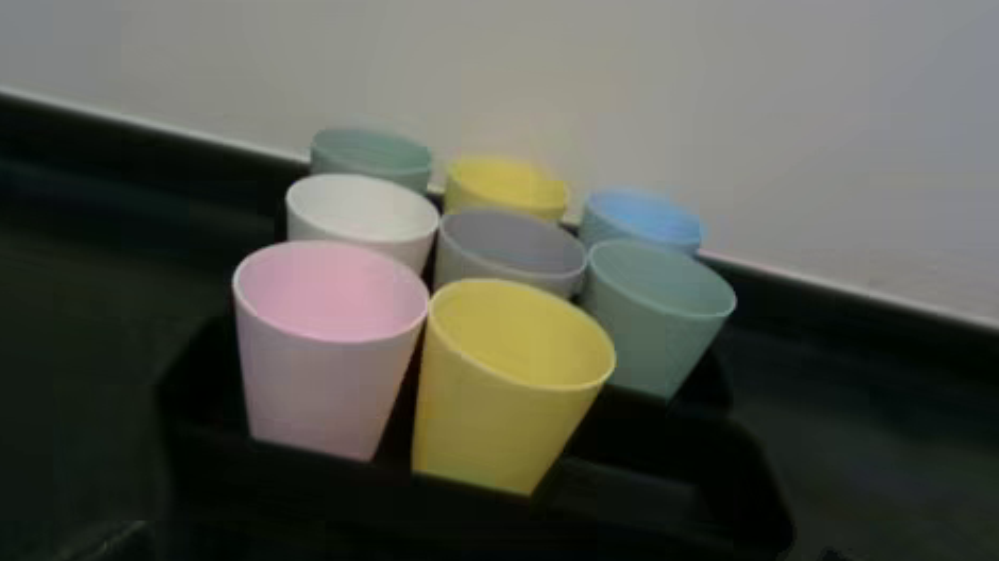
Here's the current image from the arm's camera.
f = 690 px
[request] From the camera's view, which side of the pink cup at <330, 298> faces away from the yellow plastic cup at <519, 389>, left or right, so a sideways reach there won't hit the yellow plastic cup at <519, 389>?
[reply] Left.
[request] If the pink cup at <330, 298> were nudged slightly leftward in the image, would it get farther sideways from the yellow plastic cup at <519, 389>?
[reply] Yes.
